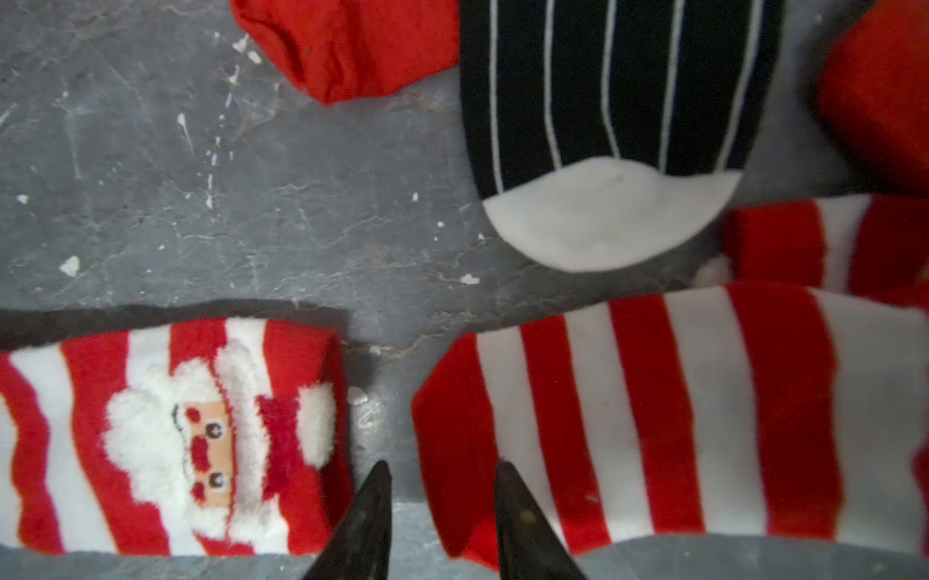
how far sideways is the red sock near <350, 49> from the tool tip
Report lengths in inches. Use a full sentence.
The left-right offset of the red sock near <350, 49> with respect to the end effector is 1.2in to the left.
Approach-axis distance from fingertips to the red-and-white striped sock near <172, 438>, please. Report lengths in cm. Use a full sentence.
In the pointing direction, the distance still to close between the jaws and the red-and-white striped sock near <172, 438> is 1.4cm.
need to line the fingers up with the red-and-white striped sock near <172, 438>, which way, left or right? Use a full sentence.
The lateral correction needed for the red-and-white striped sock near <172, 438> is to the left.
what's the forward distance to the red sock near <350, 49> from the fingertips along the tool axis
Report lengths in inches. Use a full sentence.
Projected onto the approach axis, the distance from the fingertips to the red sock near <350, 49> comes to 2.1in.
